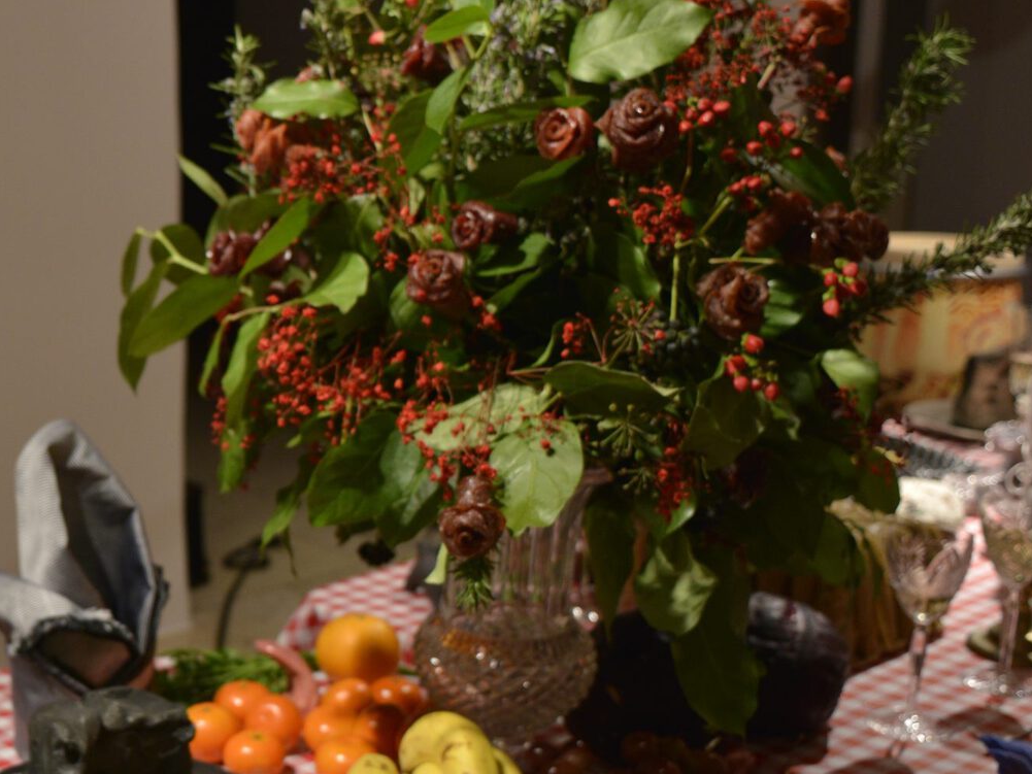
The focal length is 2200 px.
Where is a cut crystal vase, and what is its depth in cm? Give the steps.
Location: (516, 634)
Opposite edges: (472, 720), (599, 469)
Span in the image = sqrt((599 - 472)^2 + (720 - 469)^2) = 281 px
Real span ≈ 24.3 cm
Depth = focal length * real span / span in the image = 2200 * 24.3 / 281 = 190.2 cm
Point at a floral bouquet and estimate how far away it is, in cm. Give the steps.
Location: (563, 249)
Opposite edges: (238, 36), (895, 495)
Span in the image = sqrt((895 - 238)^2 + (495 - 36)^2) = 801 px
Real span ≈ 64.1 cm
Depth = focal length * real span / span in the image = 2200 * 64.1 / 801 = 176.1 cm
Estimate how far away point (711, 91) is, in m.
1.707
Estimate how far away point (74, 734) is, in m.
1.684
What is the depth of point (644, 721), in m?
1.948
